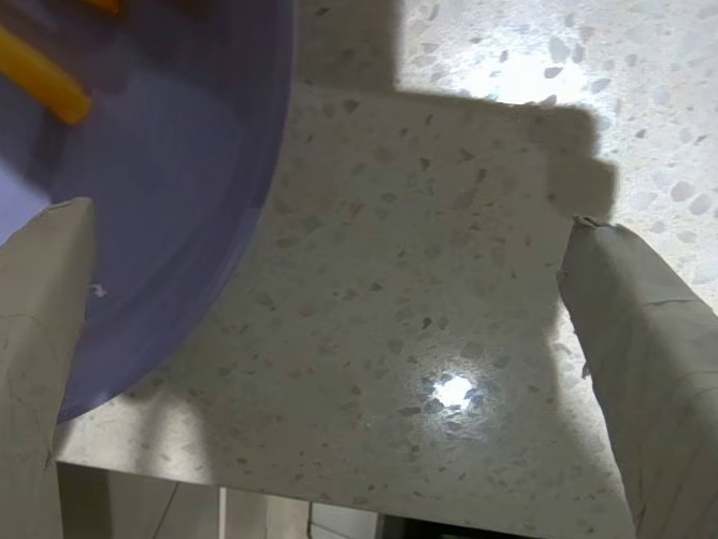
Give a pixel on the counter, and its distance along the optical axis in mm. x=651, y=149, 153 millimetres
In this picture, how far from the camera is pixel x=2, y=28? 140 millimetres
How far from pixel x=502, y=416 is pixel x=681, y=254? 56 millimetres
